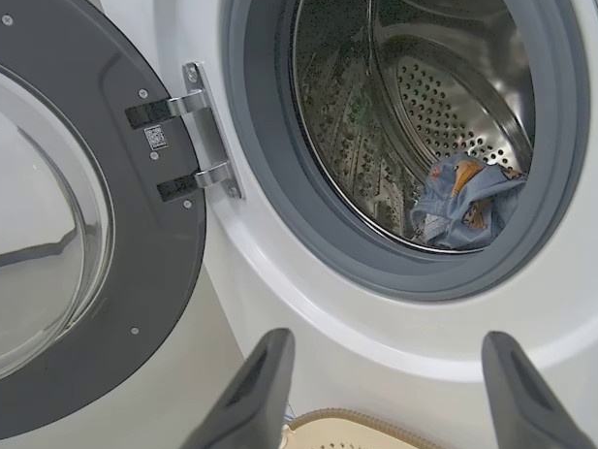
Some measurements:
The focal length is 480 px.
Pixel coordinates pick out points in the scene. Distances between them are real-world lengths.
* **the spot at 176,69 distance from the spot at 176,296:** 0.23 m
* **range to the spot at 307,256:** 0.50 m
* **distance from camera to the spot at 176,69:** 0.49 m
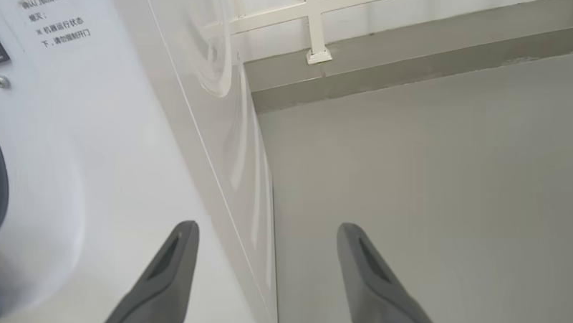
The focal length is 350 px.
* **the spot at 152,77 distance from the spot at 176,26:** 0.07 m
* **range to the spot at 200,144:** 0.27 m
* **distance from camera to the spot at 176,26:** 0.25 m
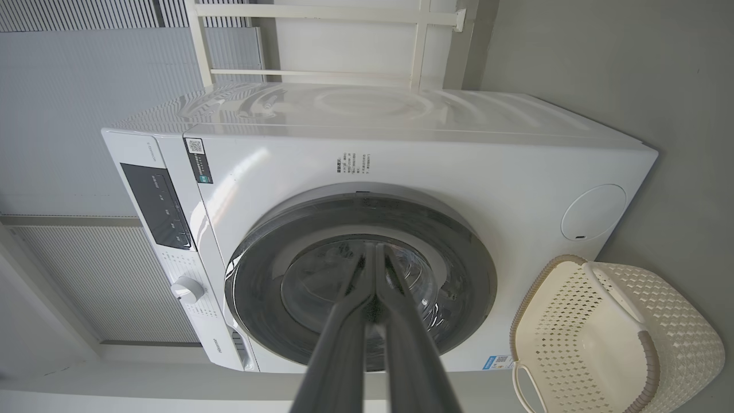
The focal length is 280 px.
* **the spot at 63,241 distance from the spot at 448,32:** 1.93 m
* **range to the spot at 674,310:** 0.33 m
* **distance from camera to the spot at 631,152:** 0.38 m
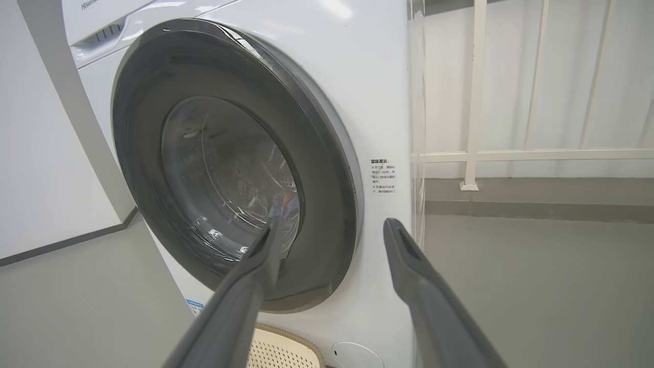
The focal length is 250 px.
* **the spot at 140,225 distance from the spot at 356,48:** 1.65 m
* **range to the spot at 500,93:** 0.85 m
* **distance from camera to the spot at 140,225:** 1.42 m
